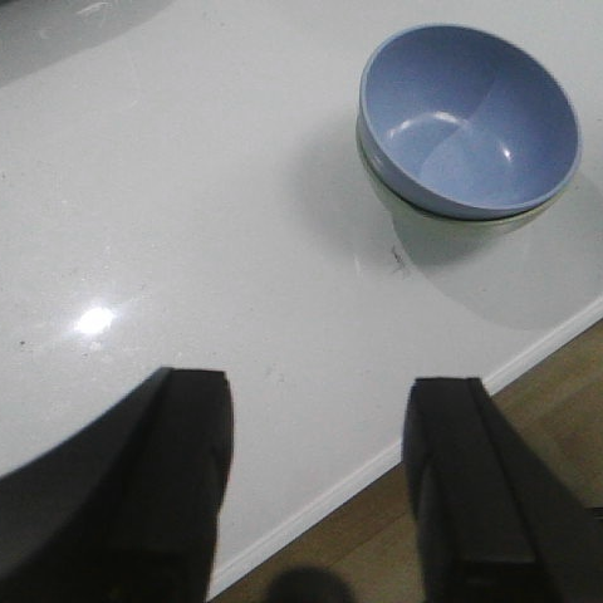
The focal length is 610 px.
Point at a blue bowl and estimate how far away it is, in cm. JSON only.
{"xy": [469, 128], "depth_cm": 41.2}
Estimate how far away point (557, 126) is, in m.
0.373
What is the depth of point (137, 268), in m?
0.395
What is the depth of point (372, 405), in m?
0.349
